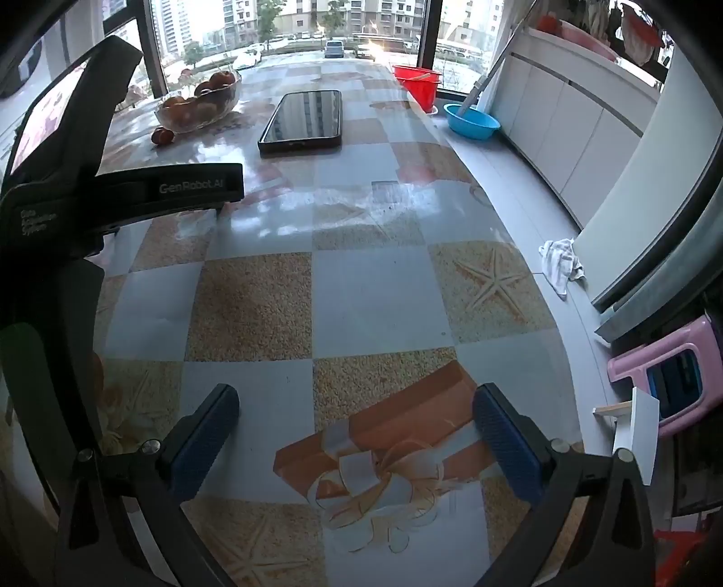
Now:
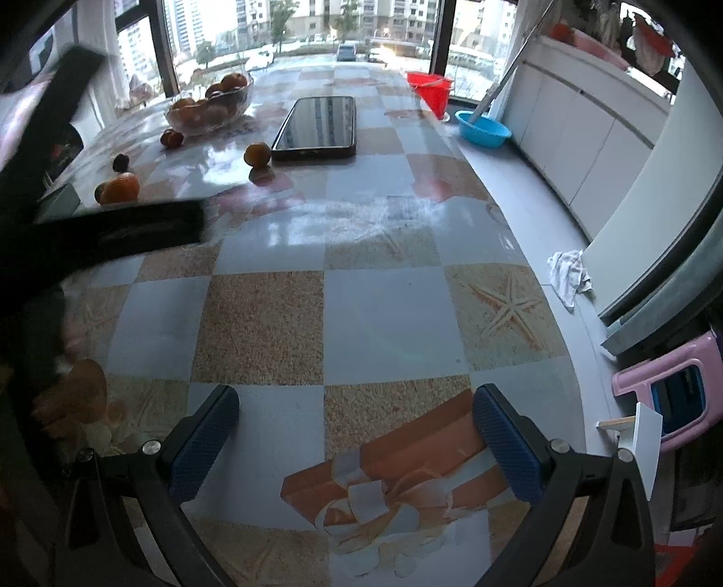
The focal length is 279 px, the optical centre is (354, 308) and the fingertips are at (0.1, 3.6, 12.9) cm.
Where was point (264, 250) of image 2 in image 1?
[254, 235]
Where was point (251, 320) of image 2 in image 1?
[243, 300]
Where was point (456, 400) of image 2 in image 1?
[442, 372]
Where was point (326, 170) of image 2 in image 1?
[313, 160]
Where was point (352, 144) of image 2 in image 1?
[337, 135]
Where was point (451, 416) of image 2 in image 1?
[437, 388]
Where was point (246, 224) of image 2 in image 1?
[236, 212]
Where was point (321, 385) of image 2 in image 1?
[310, 358]
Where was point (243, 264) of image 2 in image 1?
[234, 249]
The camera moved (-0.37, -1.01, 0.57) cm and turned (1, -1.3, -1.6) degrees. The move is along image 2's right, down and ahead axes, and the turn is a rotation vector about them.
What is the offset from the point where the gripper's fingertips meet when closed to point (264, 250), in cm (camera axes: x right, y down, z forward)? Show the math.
Same point in image 1: (254, 235)
Lens distortion: too large to triangulate
Depth ≈ 16.8 cm
Right of the camera ≈ -5.7 cm
Down from the camera ≈ -3.7 cm
From the fingertips = (right, down, depth) - fingertips = (-5.7, -3.7, 16.8) - (0.1, 3.6, 12.9) = (-5.8, -7.3, 3.9) cm
Would closing now pinch that exact spot? no
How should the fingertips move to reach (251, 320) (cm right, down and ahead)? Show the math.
Same point in image 1: (243, 300)
Lens distortion: too large to triangulate
Depth ≈ 14.3 cm
Right of the camera ≈ -5.5 cm
Down from the camera ≈ 0.6 cm
From the fingertips = (right, down, depth) - fingertips = (-5.5, 0.6, 14.3) - (0.1, 3.6, 12.9) = (-5.6, -3.0, 1.4) cm
Would closing now pinch that exact spot? no
